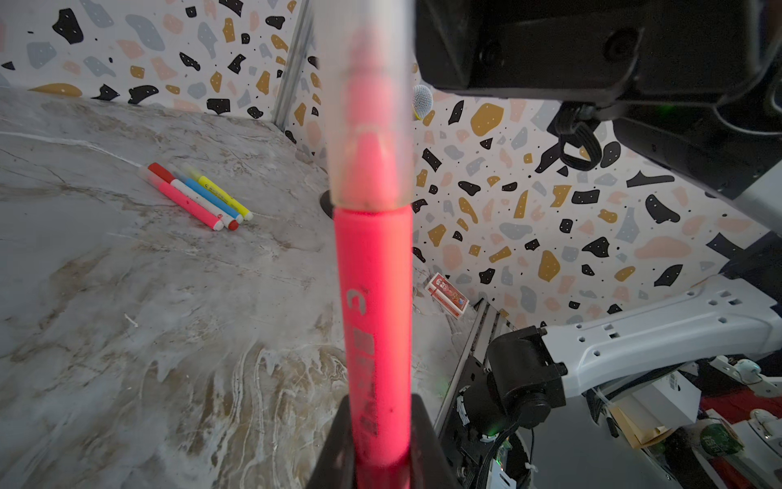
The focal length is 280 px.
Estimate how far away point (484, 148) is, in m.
0.59
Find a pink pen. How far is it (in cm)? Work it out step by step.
Position in the image: (202, 214)
Opposite edges: (138, 170), (222, 228)
Apparent span = √((222 − 138)² + (228 − 170)²) = 102 px
Actual span ≈ 14.5 cm
Distance = focal length × actual span ÷ apparent span = 280 × 14.5 ÷ 102 = 39.8 cm
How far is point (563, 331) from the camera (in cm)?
32.8
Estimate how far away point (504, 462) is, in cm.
37.8
